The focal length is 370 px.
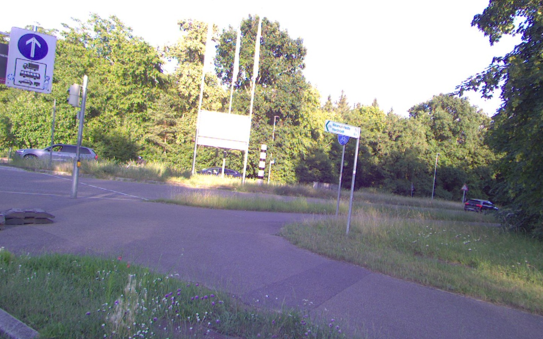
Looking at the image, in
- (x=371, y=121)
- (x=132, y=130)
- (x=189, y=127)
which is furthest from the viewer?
(x=371, y=121)

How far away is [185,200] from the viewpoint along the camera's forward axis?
42.5 ft

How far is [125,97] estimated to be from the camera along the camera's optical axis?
5074cm

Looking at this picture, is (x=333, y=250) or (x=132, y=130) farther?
(x=132, y=130)

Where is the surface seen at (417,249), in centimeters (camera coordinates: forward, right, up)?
(783, 319, -167)

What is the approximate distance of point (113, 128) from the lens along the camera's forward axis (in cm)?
5070

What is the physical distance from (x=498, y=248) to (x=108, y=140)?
40.2 m

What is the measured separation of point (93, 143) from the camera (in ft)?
135

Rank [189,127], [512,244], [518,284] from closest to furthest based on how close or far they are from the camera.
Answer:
[518,284], [512,244], [189,127]

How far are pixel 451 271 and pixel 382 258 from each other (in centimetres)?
117

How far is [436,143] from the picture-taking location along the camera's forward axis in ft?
233

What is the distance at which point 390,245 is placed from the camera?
798 cm

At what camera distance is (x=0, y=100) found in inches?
1749

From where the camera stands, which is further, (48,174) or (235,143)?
(235,143)

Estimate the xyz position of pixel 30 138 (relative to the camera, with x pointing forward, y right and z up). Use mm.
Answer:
(39171, -24402, 3025)

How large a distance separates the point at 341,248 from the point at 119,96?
47.4 meters

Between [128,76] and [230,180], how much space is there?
32802mm

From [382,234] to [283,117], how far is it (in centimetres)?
4250

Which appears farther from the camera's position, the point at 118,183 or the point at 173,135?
the point at 173,135

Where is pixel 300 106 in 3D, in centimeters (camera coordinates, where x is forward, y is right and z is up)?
(5211, 415, 849)

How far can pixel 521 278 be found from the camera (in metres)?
6.12

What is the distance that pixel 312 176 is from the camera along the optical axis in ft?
171

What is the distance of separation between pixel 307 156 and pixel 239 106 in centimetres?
1245
